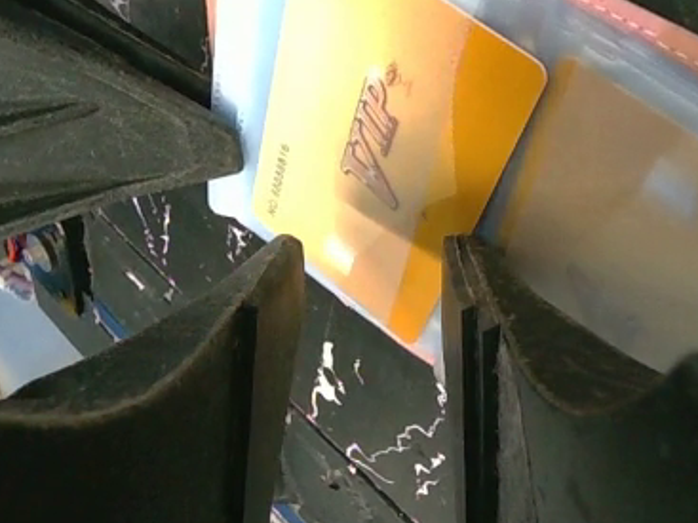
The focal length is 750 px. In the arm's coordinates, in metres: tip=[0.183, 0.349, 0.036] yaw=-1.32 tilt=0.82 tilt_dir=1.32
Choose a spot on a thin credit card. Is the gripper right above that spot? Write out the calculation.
Thin credit card: pixel (400, 107)
Where the gripper would land: (407, 225)
Offset right in the picture: about -0.001 m
Offset up in the picture: about 0.027 m
Picture right, in the arm's axes = (cos(yaw), sin(yaw)) = (cos(-1.32), sin(-1.32)) = (0.248, -0.969)
Picture up, in the arm's axes = (-sin(yaw), cos(yaw)) = (0.969, 0.248)
Move = offset right * picture right + offset up * picture up = -0.001 * (0.248, -0.969) + 0.027 * (0.969, 0.248) = (0.026, 0.008) m
Target = tip + move = (0.183, 0.349) + (0.026, 0.008) = (0.209, 0.357) m
Distance to move = sqrt(0.026^2 + 0.008^2) = 0.027 m
Lined up (within 0.02 m)? 0.027 >= 0.02, so no
